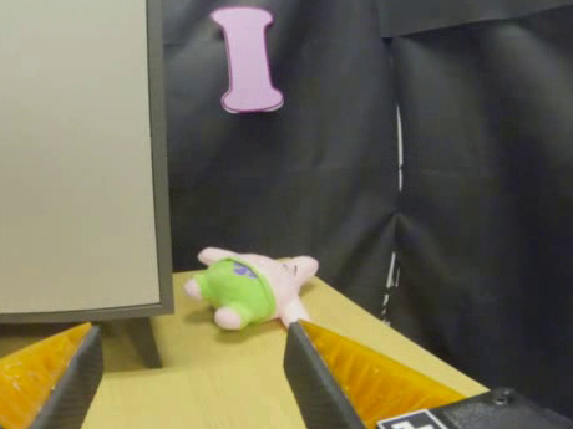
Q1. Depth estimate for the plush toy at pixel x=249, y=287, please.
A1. ~25.2in

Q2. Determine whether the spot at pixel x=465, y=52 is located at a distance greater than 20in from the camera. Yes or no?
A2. Yes

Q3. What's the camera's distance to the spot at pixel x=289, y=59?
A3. ~37.8in

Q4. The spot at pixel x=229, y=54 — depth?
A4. ~33.9in

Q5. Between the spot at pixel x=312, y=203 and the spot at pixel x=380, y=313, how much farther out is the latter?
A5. ~9.8in

